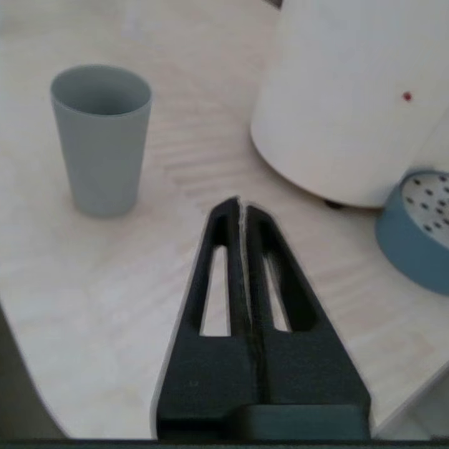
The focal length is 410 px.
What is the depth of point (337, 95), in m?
0.350
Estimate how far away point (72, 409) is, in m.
0.257
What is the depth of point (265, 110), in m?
0.432
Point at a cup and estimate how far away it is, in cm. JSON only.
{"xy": [103, 143], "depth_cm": 31.1}
